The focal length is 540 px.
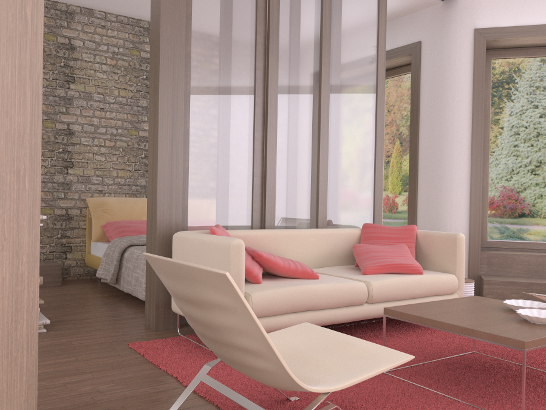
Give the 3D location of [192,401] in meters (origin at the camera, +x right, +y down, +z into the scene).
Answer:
(-0.39, 0.95, 2.60)

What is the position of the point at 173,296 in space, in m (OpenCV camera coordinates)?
(-0.39, 0.36, 2.10)

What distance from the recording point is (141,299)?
4755 mm

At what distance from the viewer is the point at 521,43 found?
5.88 metres

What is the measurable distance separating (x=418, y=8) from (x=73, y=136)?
4.30m

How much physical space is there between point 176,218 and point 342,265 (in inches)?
60.5

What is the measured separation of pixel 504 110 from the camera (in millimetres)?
6074

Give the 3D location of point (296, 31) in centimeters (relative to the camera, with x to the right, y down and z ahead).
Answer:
(21, -152, 473)

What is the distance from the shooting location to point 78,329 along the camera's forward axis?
3.98m

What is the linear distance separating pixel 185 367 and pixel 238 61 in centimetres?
254

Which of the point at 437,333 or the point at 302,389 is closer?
the point at 302,389

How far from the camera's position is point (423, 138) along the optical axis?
245 inches

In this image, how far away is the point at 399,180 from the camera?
22.8ft

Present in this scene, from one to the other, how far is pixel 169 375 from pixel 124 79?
15.3 ft

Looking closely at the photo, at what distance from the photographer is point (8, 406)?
0.96 m

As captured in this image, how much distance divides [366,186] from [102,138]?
3.34 metres

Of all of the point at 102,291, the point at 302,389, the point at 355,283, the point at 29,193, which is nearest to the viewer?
the point at 29,193

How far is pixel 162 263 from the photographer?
203cm

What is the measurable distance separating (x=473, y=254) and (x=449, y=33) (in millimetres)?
2447

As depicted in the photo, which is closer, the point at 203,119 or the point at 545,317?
the point at 545,317

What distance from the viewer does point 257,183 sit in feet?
15.0

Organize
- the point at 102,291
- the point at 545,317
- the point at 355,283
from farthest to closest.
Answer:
the point at 102,291
the point at 355,283
the point at 545,317
